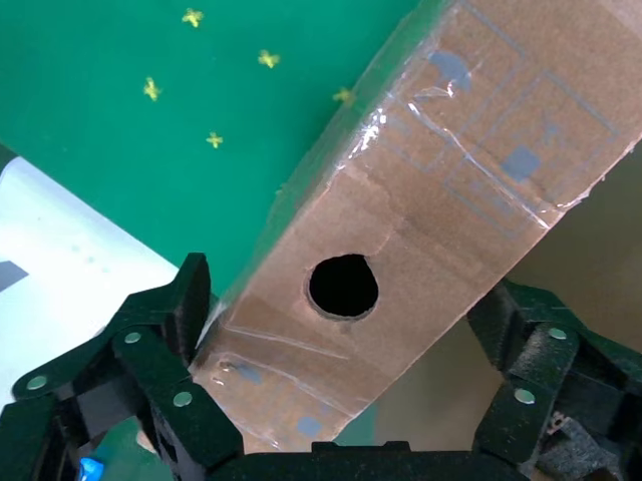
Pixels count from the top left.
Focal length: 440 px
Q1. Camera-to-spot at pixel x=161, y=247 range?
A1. 41.5 cm

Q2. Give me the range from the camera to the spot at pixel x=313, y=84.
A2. 33.5 cm

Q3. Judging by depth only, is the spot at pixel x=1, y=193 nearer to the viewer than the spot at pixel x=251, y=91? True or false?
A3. false

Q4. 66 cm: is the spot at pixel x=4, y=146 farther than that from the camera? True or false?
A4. false

